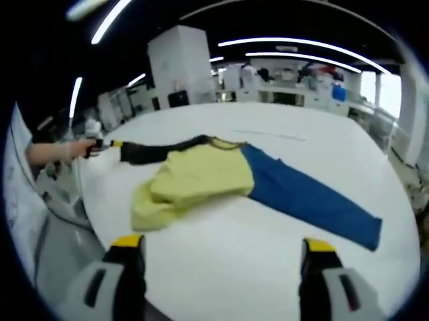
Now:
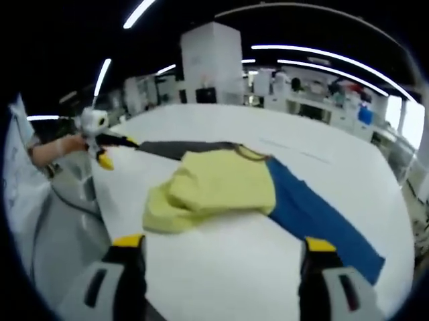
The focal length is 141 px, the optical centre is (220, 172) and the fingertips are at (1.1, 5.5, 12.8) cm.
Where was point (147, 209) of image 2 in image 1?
[134, 211]
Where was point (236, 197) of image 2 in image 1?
[214, 184]
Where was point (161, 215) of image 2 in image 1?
[147, 213]
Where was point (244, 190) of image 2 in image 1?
[222, 176]
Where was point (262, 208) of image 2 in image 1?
[241, 190]
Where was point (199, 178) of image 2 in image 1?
[179, 174]
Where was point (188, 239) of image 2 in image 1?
[174, 231]
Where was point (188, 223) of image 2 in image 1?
[172, 217]
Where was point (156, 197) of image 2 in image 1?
[140, 198]
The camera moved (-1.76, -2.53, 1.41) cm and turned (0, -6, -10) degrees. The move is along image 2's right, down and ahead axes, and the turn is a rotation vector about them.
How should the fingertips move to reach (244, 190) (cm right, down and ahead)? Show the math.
Match in image 1: (222, 176)
Lens distortion: too large to triangulate
Estimated depth: about 30.7 cm
Right of the camera: about 5.4 cm
Down from the camera: about 3.9 cm
From the fingertips = (right, down, depth) - fingertips = (5.4, 3.9, 30.7) - (1.1, 5.5, 12.8) = (4.3, -1.6, 17.9) cm
Would the fingertips close on that exact spot? no
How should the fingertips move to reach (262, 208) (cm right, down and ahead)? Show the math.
Match in image 1: (241, 190)
Lens distortion: too large to triangulate
Estimated depth: about 26.2 cm
Right of the camera: about 8.2 cm
Down from the camera: about 7.0 cm
From the fingertips = (right, down, depth) - fingertips = (8.2, 7.0, 26.2) - (1.1, 5.5, 12.8) = (7.1, 1.5, 13.4) cm
Would the fingertips close on that exact spot? no
